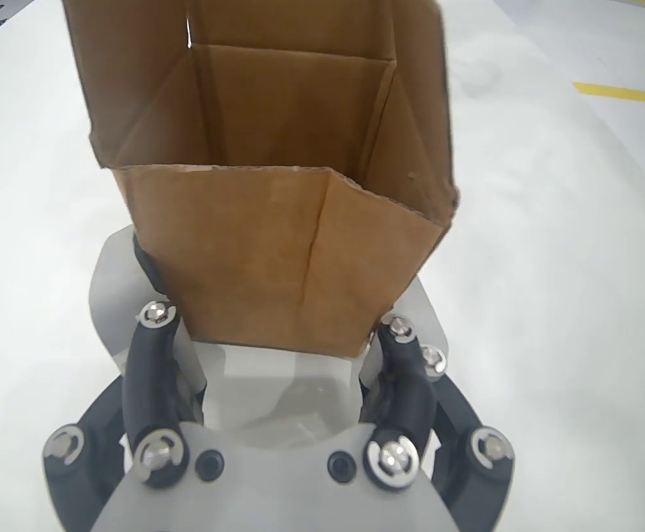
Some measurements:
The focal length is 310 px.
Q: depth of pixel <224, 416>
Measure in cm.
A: 11.6 centimetres.
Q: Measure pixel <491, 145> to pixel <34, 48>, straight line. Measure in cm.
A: 41.9 centimetres.
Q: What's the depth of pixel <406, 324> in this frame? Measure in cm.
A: 9.3 centimetres.
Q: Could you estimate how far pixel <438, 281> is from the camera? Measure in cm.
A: 16.4 centimetres.
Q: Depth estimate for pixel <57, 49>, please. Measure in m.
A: 0.241 metres.
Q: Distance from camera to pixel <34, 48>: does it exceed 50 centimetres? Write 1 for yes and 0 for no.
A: 0
